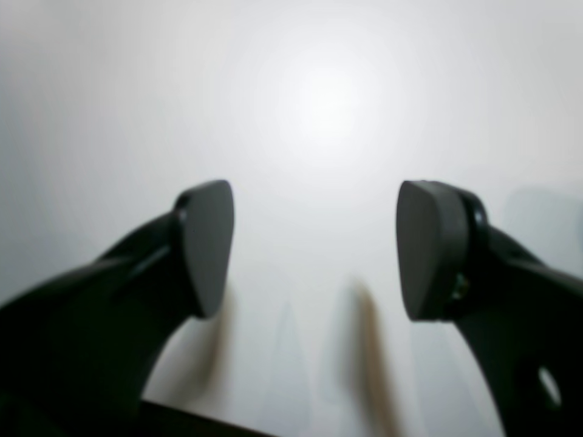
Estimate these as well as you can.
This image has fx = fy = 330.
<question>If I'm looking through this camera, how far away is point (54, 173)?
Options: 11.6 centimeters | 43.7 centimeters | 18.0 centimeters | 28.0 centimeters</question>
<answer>18.0 centimeters</answer>
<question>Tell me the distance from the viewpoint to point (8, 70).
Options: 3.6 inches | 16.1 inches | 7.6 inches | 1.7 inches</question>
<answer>7.6 inches</answer>
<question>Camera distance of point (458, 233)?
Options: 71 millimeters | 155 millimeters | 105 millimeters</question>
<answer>71 millimeters</answer>
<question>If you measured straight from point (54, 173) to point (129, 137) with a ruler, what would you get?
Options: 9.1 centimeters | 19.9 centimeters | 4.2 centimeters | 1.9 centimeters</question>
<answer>4.2 centimeters</answer>
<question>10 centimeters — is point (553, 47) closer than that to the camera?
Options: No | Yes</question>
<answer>No</answer>
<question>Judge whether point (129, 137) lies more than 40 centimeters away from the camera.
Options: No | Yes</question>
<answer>No</answer>
